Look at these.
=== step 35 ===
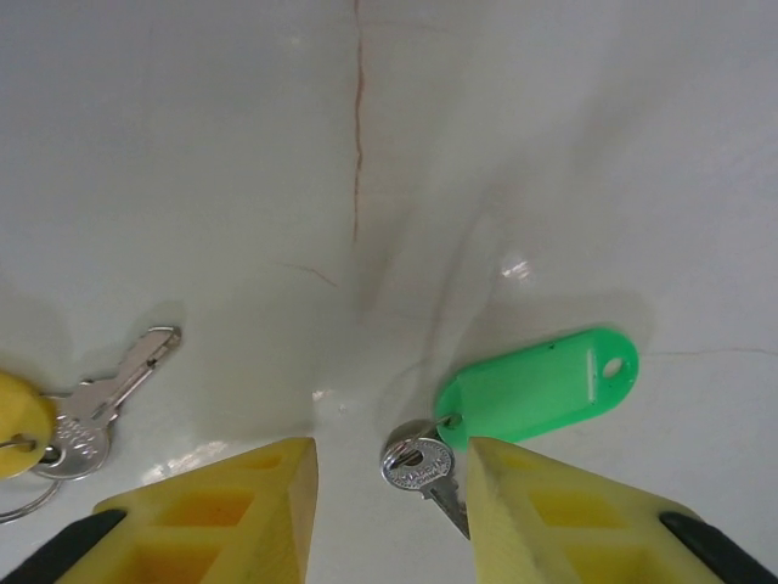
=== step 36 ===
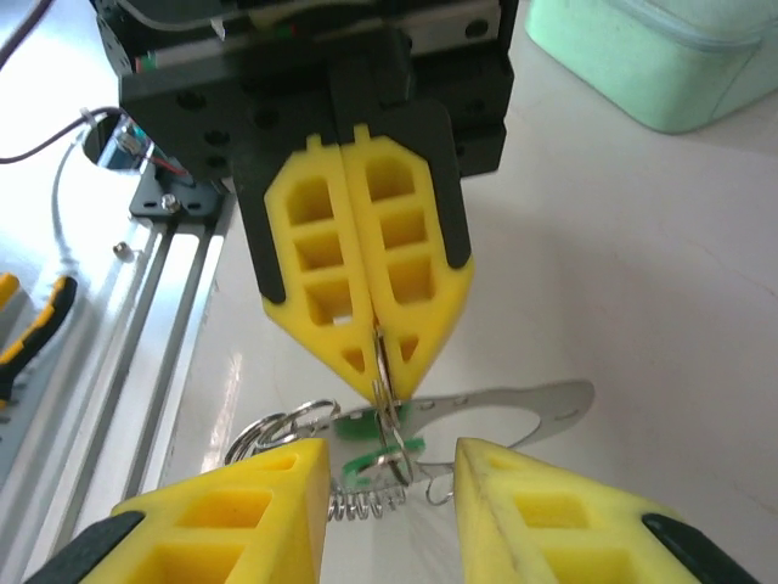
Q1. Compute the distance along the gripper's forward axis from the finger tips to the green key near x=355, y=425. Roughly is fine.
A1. About 13 millimetres, forward only.

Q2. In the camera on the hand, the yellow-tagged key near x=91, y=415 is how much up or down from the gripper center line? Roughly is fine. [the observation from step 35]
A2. Nudge it 12 millimetres up.

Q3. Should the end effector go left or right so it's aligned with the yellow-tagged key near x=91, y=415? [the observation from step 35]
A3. Left, that's it.

